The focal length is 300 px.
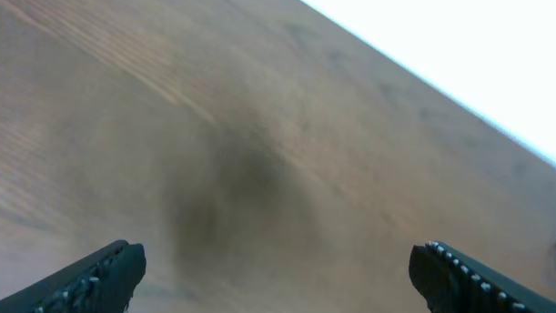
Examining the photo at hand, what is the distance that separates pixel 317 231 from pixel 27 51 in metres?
0.394

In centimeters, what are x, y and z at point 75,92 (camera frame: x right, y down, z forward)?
(-22.8, -7.2, 33.1)

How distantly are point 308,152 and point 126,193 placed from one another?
0.231 meters

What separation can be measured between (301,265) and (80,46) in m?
0.373

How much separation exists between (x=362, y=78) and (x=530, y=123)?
381 millimetres

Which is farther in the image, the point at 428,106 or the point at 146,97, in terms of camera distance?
the point at 428,106

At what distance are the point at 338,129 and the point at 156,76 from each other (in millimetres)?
269

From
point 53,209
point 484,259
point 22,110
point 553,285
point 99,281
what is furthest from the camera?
point 553,285

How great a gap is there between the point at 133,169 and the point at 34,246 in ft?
0.345

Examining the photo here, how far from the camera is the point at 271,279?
32.0 centimetres

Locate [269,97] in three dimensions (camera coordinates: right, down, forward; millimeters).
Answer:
(-12, -86, 433)

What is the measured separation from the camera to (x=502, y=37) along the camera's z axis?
0.495 m

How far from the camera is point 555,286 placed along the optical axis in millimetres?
478

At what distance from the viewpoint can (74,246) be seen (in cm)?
26.9

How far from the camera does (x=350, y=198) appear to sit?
15.96 inches

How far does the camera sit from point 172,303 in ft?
0.912

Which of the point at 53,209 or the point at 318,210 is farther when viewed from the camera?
the point at 318,210

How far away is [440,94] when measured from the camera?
24.00 inches

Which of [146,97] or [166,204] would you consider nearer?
[166,204]

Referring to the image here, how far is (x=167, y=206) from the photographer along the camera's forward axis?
1.031 ft

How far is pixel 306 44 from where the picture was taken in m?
0.519

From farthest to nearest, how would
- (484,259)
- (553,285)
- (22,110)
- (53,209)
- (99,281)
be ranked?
(553,285)
(484,259)
(22,110)
(53,209)
(99,281)

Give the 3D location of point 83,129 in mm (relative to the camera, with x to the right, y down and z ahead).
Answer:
(-209, -29, 317)
